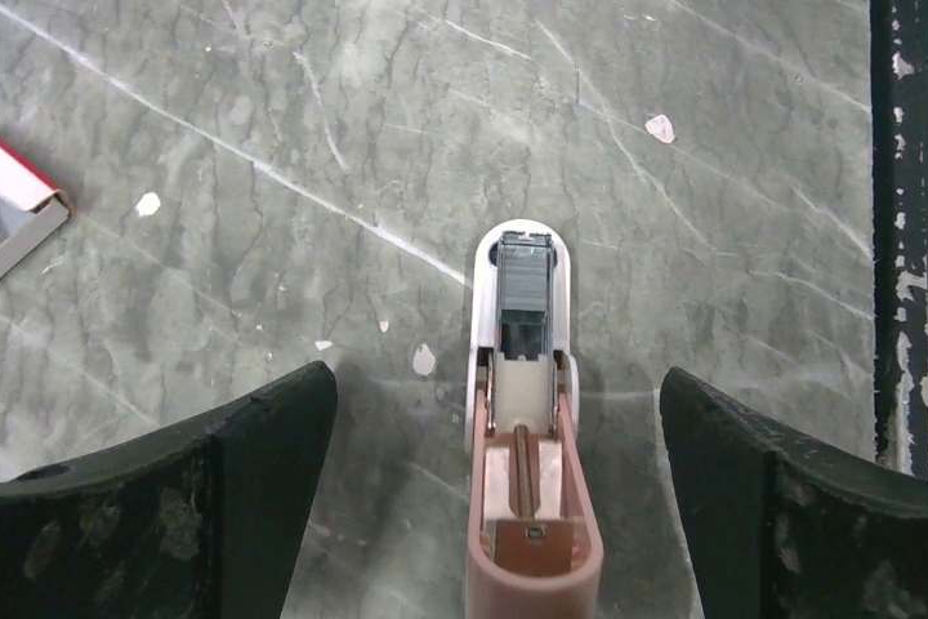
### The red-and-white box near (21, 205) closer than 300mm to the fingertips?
yes

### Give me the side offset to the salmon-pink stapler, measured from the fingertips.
right by 9mm

